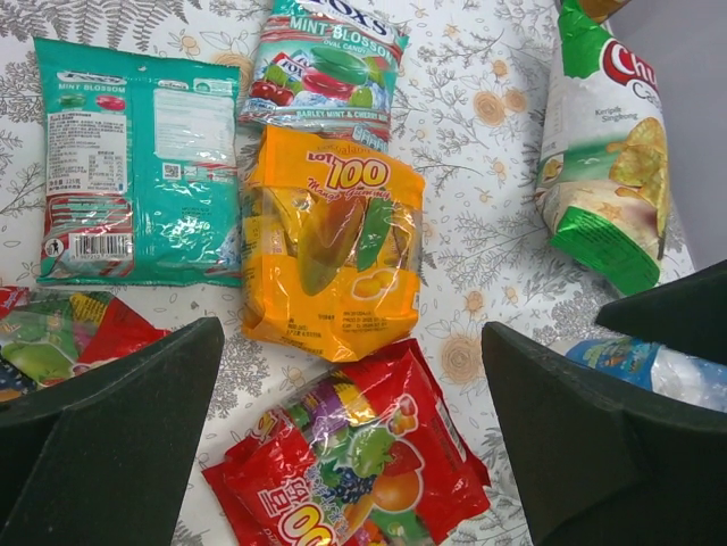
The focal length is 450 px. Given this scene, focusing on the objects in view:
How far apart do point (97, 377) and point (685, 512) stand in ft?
0.349

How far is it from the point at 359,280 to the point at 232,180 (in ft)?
0.399

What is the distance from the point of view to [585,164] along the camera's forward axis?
42.0 cm

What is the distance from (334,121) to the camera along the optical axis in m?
0.363

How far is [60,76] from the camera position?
0.305 m

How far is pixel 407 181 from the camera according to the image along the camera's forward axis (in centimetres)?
33.7

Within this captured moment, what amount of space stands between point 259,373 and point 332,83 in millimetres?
240

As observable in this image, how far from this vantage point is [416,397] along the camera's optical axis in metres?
0.311

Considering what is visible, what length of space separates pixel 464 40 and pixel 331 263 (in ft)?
1.040

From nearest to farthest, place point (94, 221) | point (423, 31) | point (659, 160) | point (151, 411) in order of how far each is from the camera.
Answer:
1. point (151, 411)
2. point (94, 221)
3. point (659, 160)
4. point (423, 31)

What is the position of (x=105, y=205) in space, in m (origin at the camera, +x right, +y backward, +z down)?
(-0.165, -0.292, -0.047)

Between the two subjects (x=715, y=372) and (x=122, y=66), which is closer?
(x=122, y=66)

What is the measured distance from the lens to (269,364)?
0.341 meters

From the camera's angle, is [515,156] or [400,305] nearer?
[400,305]

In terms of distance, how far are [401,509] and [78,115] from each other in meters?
0.352

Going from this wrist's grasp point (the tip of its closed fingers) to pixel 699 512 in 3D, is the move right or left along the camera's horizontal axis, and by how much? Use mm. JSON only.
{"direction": "right", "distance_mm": 47}

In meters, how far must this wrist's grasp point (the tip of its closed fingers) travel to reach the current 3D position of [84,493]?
0.089

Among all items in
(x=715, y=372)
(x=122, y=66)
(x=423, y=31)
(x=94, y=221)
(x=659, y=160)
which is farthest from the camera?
(x=423, y=31)

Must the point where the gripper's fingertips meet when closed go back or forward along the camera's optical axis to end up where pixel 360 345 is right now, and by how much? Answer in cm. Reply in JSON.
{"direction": "forward", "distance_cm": 16.9}

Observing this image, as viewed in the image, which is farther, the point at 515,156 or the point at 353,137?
the point at 515,156

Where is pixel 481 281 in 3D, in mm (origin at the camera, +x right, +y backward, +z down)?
(121, -427, 4)

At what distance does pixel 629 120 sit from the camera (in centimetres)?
40.6

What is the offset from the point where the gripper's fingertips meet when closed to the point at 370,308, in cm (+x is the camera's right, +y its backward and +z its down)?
(1.3, -16.2, 0.4)

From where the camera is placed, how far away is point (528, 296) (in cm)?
44.6

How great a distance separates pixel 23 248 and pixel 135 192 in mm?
82

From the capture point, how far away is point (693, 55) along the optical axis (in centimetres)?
54.6

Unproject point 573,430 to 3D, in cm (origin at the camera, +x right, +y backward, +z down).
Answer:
(4.4, -8.8, 3.1)
